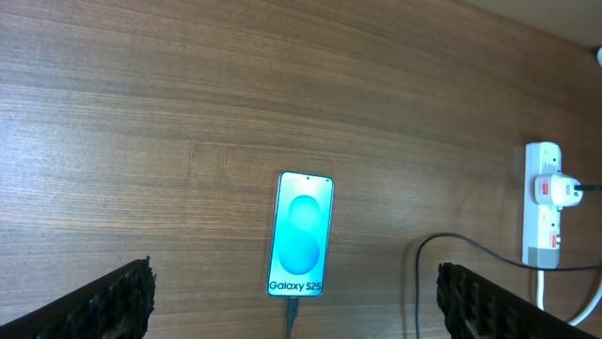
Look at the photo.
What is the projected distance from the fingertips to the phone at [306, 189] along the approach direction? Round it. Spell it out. twenty-five centimetres
